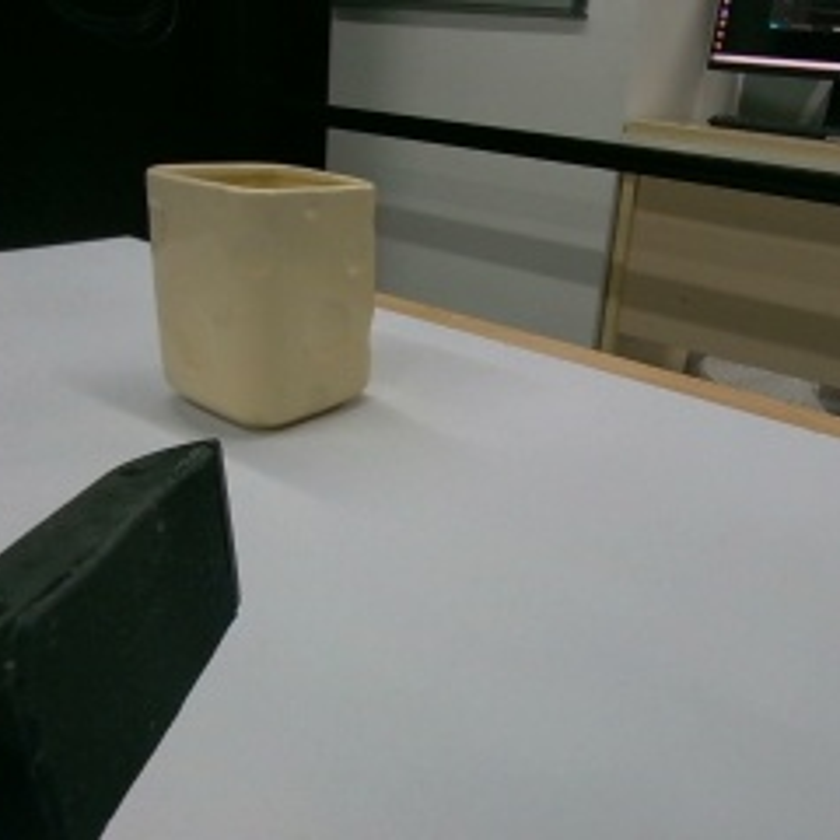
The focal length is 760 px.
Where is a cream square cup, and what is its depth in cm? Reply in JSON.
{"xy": [260, 225], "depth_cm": 30.8}
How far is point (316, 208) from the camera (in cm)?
32.4
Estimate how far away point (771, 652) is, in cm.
24.0
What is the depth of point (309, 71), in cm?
130.2
